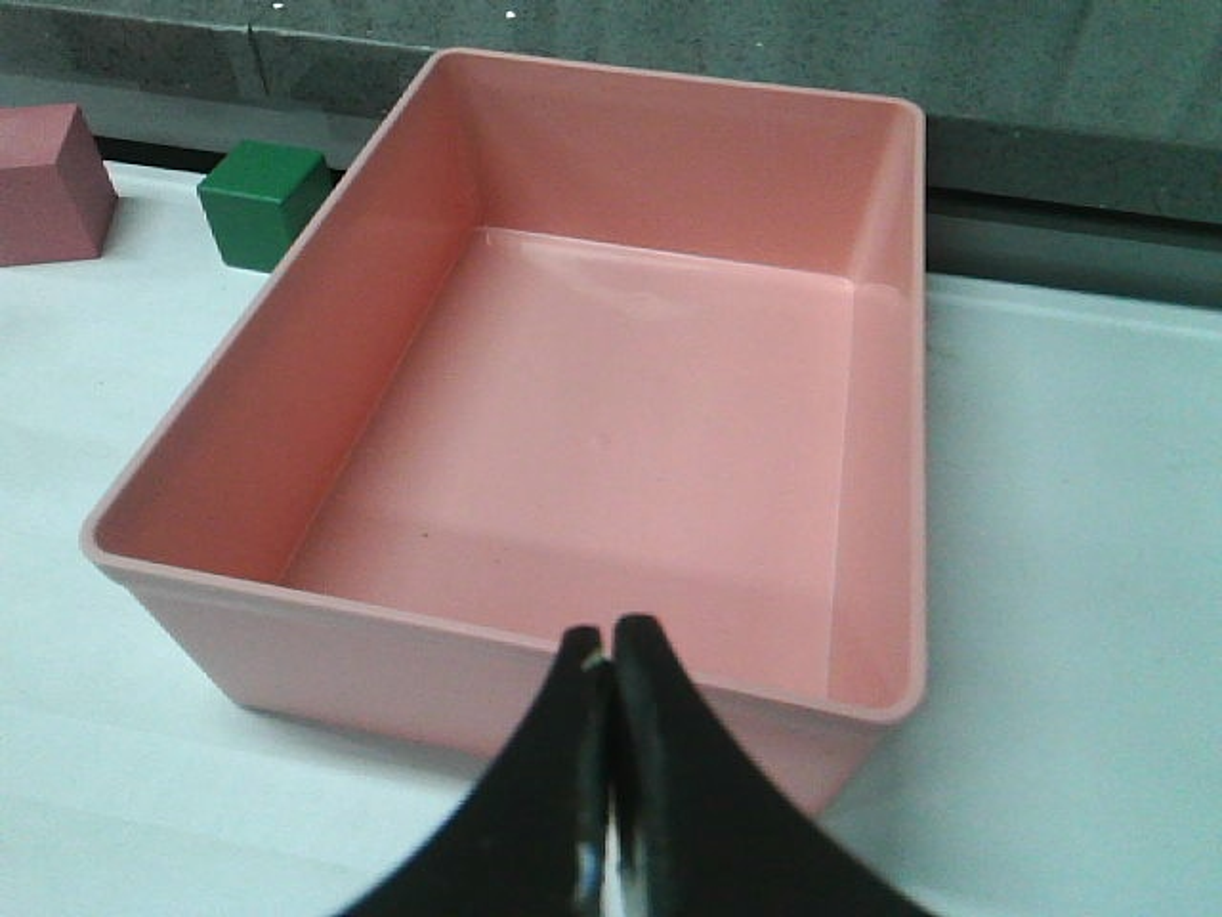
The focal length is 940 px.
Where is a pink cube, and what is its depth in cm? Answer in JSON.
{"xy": [58, 191], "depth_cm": 48.4}
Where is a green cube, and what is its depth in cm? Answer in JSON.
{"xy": [260, 195], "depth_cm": 47.6}
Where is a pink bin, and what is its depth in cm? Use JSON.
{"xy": [579, 363], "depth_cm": 46.5}
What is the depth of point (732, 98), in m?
0.454
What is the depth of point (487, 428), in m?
0.434
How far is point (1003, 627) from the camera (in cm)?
37.3
